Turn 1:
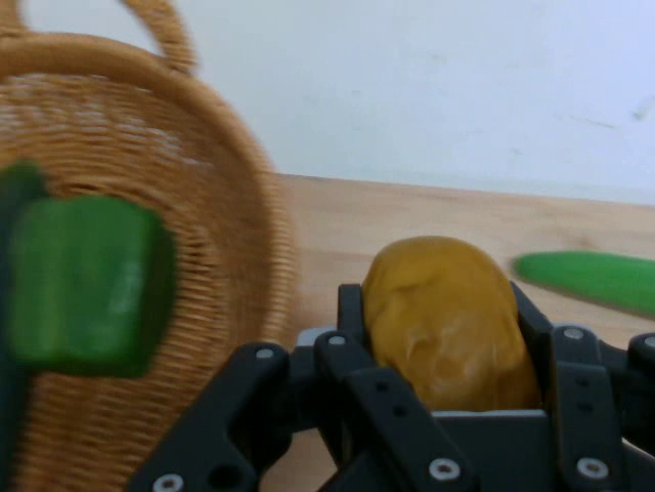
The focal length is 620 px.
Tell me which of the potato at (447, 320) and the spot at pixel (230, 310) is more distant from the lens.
the spot at pixel (230, 310)
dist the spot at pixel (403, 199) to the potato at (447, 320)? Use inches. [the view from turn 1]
8.5 inches
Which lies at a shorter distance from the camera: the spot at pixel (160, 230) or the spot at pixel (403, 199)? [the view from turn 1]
the spot at pixel (160, 230)
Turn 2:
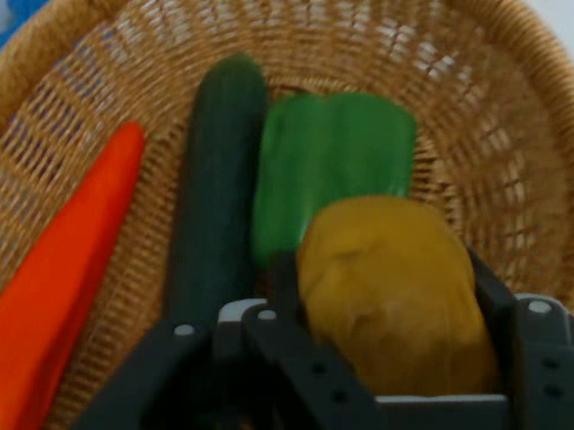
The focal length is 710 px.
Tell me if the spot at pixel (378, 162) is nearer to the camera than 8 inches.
no
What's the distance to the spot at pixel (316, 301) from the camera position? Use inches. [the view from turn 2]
6.2 inches
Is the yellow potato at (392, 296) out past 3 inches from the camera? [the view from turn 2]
yes
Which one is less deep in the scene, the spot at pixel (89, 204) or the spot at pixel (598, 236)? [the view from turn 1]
the spot at pixel (89, 204)
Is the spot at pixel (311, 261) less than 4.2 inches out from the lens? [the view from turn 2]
no
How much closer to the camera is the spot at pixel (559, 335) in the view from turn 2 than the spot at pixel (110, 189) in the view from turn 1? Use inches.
8.0 inches
